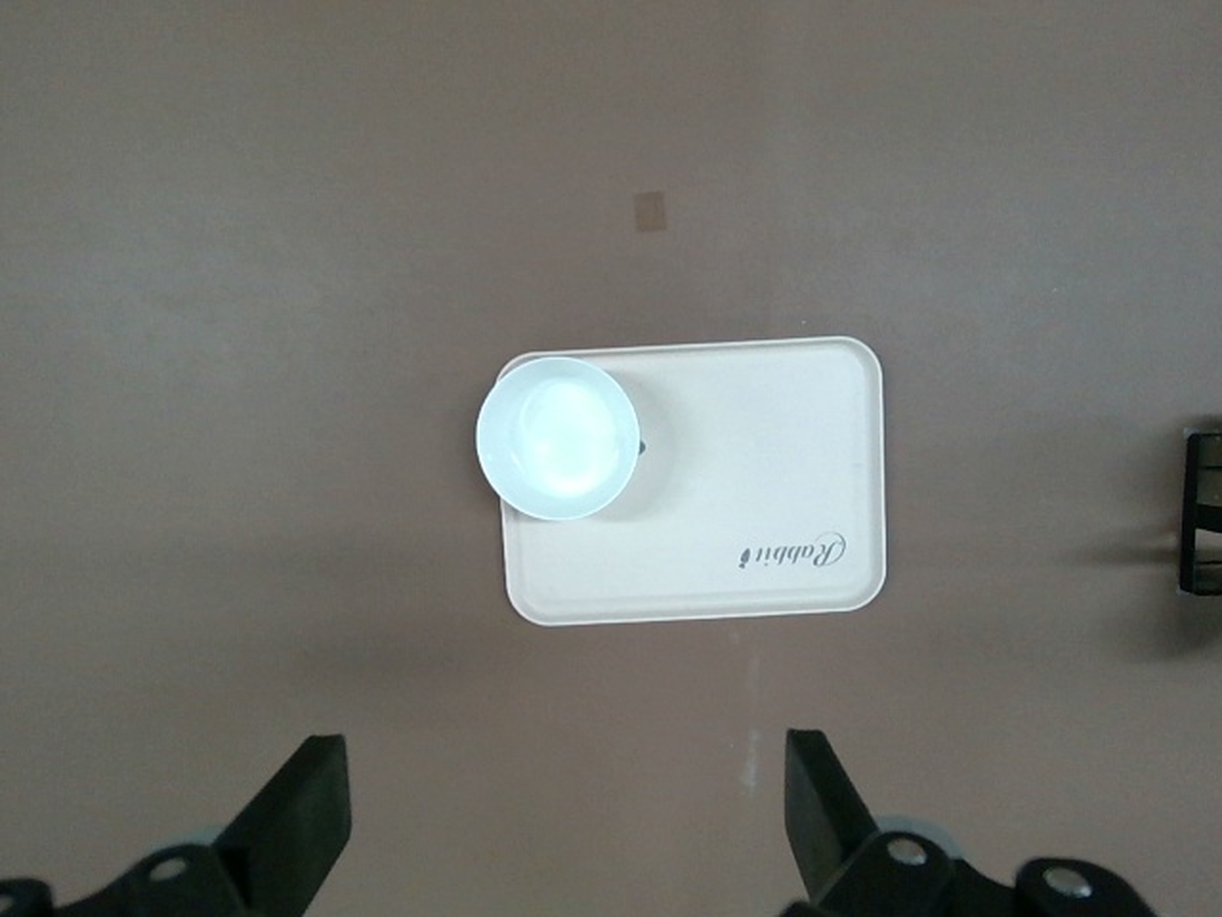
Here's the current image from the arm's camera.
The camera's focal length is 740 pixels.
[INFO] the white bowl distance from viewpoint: 0.577 meters
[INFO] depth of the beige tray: 0.595 meters
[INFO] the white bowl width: 0.120 meters
